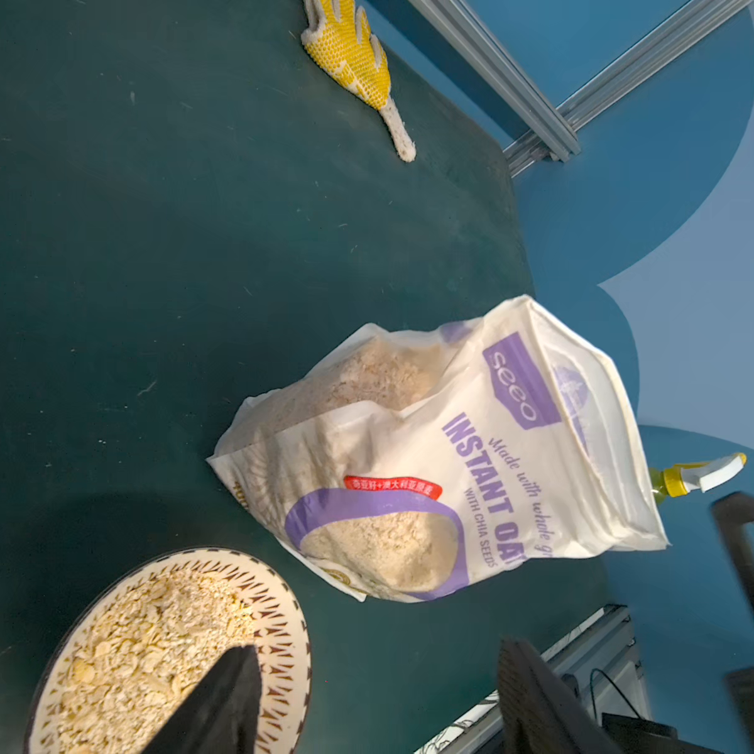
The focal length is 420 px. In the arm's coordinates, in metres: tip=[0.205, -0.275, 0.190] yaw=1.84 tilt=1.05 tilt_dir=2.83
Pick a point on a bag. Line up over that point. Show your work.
Bag: at (445, 459)
Going straight down, the gripper lands at: (176, 606)
Error right in the picture ≈ 0.062 m
Error up in the picture ≈ 0.053 m
Picture right, in the arm's axes = (cos(yaw), sin(yaw)) = (cos(1.84), sin(1.84)) = (-0.266, 0.964)
Picture up, in the arm's axes = (-sin(yaw), cos(yaw)) = (-0.964, -0.266)
Move = error right × picture right + error up × picture up = 0.062 × (-0.266, 0.964) + 0.053 × (-0.964, -0.266) = (-0.068, 0.046) m
New position = tip + move = (0.205, -0.275) + (-0.068, 0.046) = (0.137, -0.229) m
Length of the move = √((-0.068)² + 0.046²) = 0.082 m
Lined up to begin with (within 0.02 m)? 0.082 ≥ 0.02, so no
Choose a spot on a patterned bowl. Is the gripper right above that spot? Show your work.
Patterned bowl: at (281, 634)
Going straight down, the gripper lands at: (176, 606)
Error right in the picture ≈ 0.053 m
Error up in the picture ≈ -0.015 m
Picture right, in the arm's axes = (cos(yaw), sin(yaw)) = (cos(1.84), sin(1.84)) = (-0.266, 0.964)
Picture up, in the arm's axes = (-sin(yaw), cos(yaw)) = (-0.964, -0.266)
Move = error right × picture right + error up × picture up = 0.053 × (-0.266, 0.964) + (-0.015) × (-0.964, -0.266) = (0.000, 0.055) m
New position = tip + move = (0.205, -0.275) + (0.000, 0.055) = (0.205, -0.220) m
Length of the move = √(0.000² + 0.055²) = 0.055 m
Lined up (within 0.02 m)? 0.055 ≥ 0.02, so no
